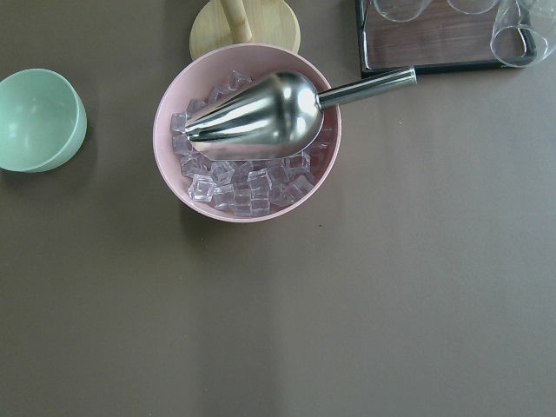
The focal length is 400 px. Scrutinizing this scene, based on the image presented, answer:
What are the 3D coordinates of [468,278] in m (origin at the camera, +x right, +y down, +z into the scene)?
(0.215, 0.081, 0.456)

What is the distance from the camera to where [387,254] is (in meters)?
0.470

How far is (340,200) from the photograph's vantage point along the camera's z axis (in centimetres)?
48.8

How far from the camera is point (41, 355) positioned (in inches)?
19.15

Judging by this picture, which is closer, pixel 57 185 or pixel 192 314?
pixel 192 314

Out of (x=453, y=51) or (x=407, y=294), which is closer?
(x=407, y=294)

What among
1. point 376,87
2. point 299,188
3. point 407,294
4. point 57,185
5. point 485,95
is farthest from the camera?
point 57,185

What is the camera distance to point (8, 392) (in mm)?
482

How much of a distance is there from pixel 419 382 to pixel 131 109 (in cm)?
48.8

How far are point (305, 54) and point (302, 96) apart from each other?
0.553ft

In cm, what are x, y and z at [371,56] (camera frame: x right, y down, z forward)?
(11.8, -19.2, 51.2)

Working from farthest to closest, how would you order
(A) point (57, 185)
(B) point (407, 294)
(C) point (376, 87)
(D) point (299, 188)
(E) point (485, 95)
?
(A) point (57, 185)
(E) point (485, 95)
(B) point (407, 294)
(D) point (299, 188)
(C) point (376, 87)

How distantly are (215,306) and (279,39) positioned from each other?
0.352m

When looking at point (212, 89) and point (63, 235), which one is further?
point (63, 235)

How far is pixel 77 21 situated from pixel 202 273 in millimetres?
410

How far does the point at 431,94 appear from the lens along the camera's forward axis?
0.503 meters

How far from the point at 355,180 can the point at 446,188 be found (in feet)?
0.352

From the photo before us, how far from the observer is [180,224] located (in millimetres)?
503

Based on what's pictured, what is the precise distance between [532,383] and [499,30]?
15.72 inches

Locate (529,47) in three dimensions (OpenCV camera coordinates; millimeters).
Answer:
(303, -194, 484)

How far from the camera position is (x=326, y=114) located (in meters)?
0.420

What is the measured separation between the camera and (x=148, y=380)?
46.9cm

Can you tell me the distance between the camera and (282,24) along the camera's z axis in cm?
53.2
